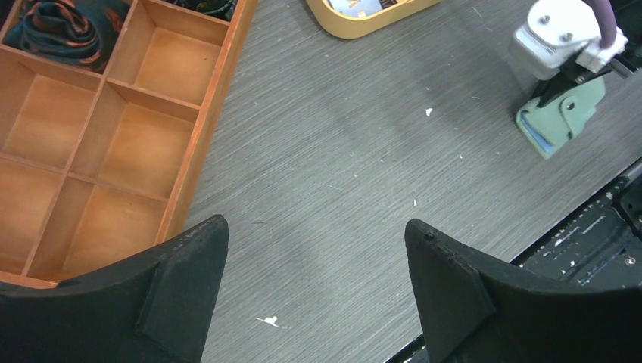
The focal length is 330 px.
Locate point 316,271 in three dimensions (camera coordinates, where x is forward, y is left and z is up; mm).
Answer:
(326, 4, -87)

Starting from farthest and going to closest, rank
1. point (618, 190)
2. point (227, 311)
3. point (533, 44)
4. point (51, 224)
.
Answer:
point (618, 190) → point (227, 311) → point (51, 224) → point (533, 44)

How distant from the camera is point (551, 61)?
227mm

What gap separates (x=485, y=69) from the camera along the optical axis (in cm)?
39.1

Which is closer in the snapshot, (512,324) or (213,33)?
(512,324)

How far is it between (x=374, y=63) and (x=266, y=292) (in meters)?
0.270

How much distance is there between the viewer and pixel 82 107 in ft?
1.006

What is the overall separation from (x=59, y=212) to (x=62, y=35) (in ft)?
0.458

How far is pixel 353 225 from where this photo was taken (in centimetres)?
33.8

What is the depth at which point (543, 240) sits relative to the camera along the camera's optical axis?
37.3cm

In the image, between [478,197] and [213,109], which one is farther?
[478,197]

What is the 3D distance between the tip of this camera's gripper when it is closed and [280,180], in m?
0.188

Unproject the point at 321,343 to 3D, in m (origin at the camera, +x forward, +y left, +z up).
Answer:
(0.317, -0.001, -0.156)

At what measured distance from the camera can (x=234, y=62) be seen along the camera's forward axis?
0.330 m

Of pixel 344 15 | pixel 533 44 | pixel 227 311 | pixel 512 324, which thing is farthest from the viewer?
pixel 344 15

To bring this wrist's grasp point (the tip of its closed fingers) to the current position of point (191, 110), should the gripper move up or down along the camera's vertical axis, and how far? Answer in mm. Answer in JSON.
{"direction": "up", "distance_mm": 82}

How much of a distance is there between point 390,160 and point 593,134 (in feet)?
0.896

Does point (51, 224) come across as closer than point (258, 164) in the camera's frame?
Yes

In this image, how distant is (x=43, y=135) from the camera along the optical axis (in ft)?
0.977

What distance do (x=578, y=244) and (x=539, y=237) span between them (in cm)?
5.2

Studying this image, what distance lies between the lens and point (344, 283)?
32.8cm

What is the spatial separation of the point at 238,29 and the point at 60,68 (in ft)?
0.500

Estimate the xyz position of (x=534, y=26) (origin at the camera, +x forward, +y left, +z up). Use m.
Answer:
(0.230, -0.152, 0.112)

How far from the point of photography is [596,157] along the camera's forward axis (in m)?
0.400

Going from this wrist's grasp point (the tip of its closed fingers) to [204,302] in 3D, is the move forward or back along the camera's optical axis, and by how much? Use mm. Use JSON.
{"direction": "back", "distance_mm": 31}

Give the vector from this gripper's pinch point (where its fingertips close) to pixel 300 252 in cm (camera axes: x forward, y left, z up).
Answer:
(17.6, 1.7, -5.1)
